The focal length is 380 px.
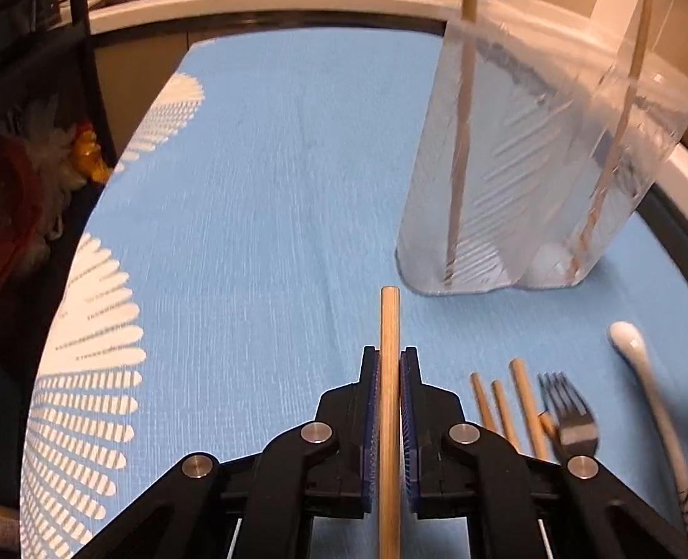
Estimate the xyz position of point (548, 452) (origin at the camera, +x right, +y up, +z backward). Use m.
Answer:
(0.102, -0.091, -0.162)

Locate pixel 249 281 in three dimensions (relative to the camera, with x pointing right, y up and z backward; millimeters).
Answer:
(-55, -2, -217)

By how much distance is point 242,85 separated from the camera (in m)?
0.376

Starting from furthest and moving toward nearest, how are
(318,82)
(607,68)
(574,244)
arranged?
(318,82)
(574,244)
(607,68)

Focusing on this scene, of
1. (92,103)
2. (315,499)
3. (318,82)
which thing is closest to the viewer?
(315,499)

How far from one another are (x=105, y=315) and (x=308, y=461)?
178 millimetres

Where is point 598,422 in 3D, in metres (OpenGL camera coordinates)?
(0.141, -0.084, -0.171)

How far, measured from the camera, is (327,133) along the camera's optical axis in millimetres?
322

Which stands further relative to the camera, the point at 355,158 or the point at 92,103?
the point at 92,103

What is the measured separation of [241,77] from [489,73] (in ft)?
1.179

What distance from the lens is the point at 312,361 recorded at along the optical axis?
7.46 inches

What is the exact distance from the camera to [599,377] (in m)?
0.190

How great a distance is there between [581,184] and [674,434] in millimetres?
168

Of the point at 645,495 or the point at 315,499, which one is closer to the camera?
the point at 315,499

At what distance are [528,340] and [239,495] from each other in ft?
0.621

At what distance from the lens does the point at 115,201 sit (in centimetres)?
25.0

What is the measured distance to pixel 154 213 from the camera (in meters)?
0.246

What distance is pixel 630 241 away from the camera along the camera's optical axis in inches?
10.76

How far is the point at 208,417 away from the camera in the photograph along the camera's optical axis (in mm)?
166

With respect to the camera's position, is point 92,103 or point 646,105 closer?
point 646,105

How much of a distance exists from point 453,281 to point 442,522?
133 millimetres

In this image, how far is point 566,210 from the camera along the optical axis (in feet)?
0.583
